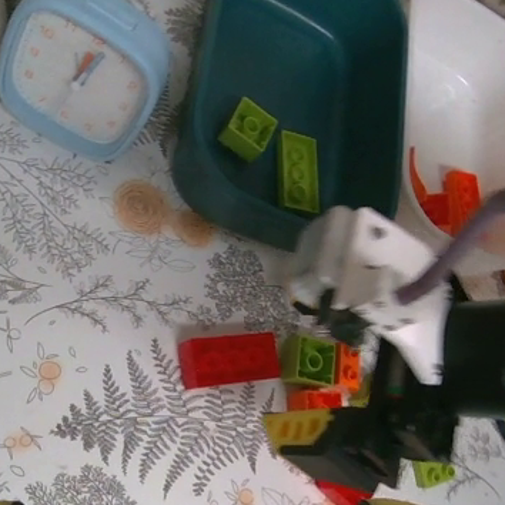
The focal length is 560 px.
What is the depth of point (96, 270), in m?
0.362
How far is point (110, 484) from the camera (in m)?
0.338
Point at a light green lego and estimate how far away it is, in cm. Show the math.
Pixel: (247, 136)
Edges: (235, 152), (261, 110)
Apparent span = sqrt((261 - 235)^2 + (152 - 110)^2) = 49 px
Real span ≈ 3.8 cm
Depth = focal length * real span / apparent span = 560 * 3.8 / 49 = 43.4 cm
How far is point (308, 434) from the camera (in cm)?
28.1
